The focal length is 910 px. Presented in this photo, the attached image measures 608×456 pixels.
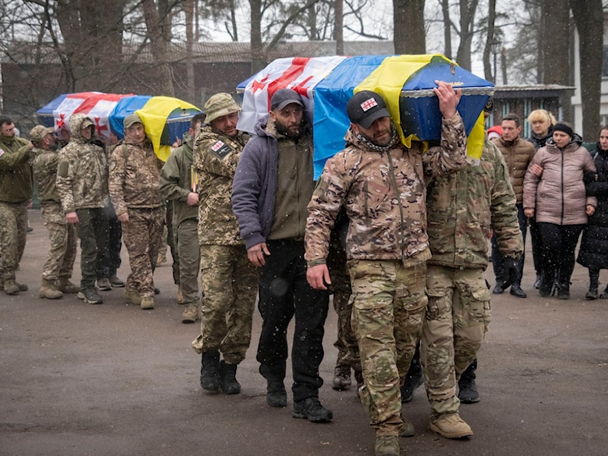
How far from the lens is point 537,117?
34.3 feet

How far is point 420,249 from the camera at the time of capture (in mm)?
5108

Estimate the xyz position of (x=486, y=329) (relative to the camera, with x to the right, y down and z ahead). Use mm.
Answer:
(1115, 622, 5603)

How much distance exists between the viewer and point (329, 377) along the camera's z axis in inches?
265

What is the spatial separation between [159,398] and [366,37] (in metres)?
40.5

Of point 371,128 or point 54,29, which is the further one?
point 54,29

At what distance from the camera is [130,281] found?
1019 centimetres

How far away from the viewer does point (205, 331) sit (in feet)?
20.6

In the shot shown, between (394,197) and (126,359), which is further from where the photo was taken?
(126,359)

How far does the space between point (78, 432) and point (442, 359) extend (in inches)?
87.2

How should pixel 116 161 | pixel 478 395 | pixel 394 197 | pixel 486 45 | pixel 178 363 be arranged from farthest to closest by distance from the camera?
pixel 486 45 > pixel 116 161 > pixel 178 363 > pixel 478 395 > pixel 394 197

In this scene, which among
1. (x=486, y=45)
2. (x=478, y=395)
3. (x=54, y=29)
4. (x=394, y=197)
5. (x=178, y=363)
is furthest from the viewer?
(x=486, y=45)

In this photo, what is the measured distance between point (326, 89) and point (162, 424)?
7.62 feet

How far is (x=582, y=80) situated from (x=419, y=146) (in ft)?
58.4

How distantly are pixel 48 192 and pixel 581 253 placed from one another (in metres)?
6.10

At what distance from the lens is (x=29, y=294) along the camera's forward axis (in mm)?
10860

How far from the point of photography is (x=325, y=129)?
5.69 m

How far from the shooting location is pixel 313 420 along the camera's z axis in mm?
5595

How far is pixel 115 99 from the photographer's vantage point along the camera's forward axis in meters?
11.1

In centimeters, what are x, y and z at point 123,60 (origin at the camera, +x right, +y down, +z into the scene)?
(-443, -411, 2238)

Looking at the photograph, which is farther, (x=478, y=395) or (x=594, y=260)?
(x=594, y=260)

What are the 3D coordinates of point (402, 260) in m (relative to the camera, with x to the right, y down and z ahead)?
(0.54, 0.18, 5.04)

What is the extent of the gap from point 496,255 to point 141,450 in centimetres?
627
